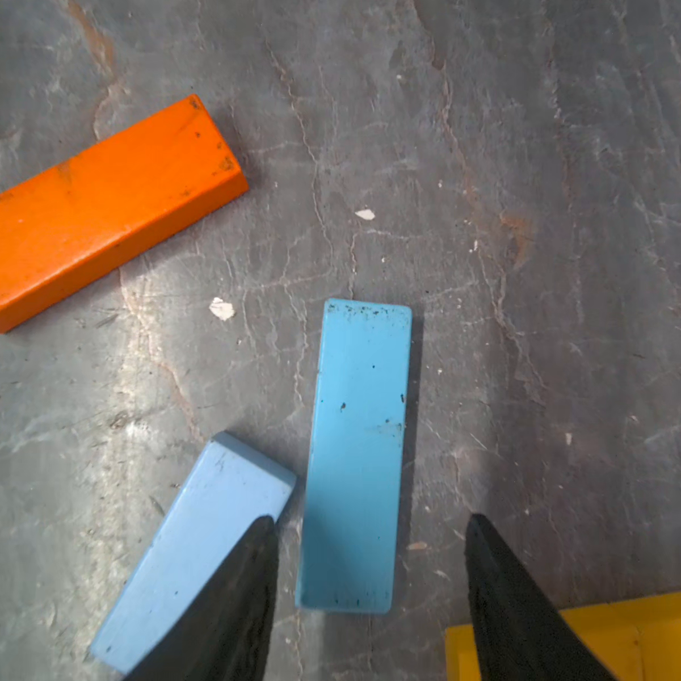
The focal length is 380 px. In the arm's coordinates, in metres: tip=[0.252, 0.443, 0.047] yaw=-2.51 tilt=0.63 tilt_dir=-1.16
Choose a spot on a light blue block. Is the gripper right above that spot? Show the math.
Light blue block: pixel (196, 548)
Going straight down, the gripper lands at: (363, 518)
Offset right in the picture ≈ -0.049 m
Offset up in the picture ≈ -0.005 m
Picture right, in the arm's axes = (cos(yaw), sin(yaw)) = (cos(-2.51), sin(-2.51)) = (-0.807, -0.590)
Picture up, in the arm's axes = (-sin(yaw), cos(yaw)) = (0.590, -0.807)
Move = offset right * picture right + offset up * picture up = -0.049 * (-0.807, -0.590) + (-0.005) * (0.590, -0.807) = (0.037, 0.033) m
New position = tip + move = (0.252, 0.443) + (0.037, 0.033) = (0.289, 0.476) m
Distance to move = sqrt(0.037^2 + 0.033^2) = 0.050 m
Lined up (within 0.02 m)? 0.050 >= 0.02, so no
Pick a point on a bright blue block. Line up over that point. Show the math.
Bright blue block: pixel (358, 449)
Going straight down, the gripper lands at: (363, 518)
Offset right in the picture ≈ -0.002 m
Offset up in the picture ≈ 0.020 m
Picture right, in the arm's axes = (cos(yaw), sin(yaw)) = (cos(-2.51), sin(-2.51)) = (-0.807, -0.590)
Picture up, in the arm's axes = (-sin(yaw), cos(yaw)) = (0.590, -0.807)
Move = offset right * picture right + offset up * picture up = -0.002 * (-0.807, -0.590) + 0.020 * (0.590, -0.807) = (0.013, -0.015) m
New position = tip + move = (0.252, 0.443) + (0.013, -0.015) = (0.265, 0.428) m
Distance to move = sqrt(0.013^2 + (-0.015)^2) = 0.01985 m
Already lined up (within 0.02 m)? 0.01985 < 0.02, so yes
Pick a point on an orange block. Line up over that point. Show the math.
Orange block: pixel (78, 213)
Going straight down, the gripper lands at: (363, 518)
Offset right in the picture ≈ -0.087 m
Offset up in the picture ≈ 0.085 m
Picture right, in the arm's axes = (cos(yaw), sin(yaw)) = (cos(-2.51), sin(-2.51)) = (-0.807, -0.590)
Picture up, in the arm's axes = (-sin(yaw), cos(yaw)) = (0.590, -0.807)
Move = offset right * picture right + offset up * picture up = -0.087 * (-0.807, -0.590) + 0.085 * (0.590, -0.807) = (0.120, -0.017) m
New position = tip + move = (0.252, 0.443) + (0.120, -0.017) = (0.372, 0.426) m
Distance to move = sqrt(0.120^2 + (-0.017)^2) = 0.121 m
Already lined up (within 0.02 m)? 0.121 >= 0.02, so no
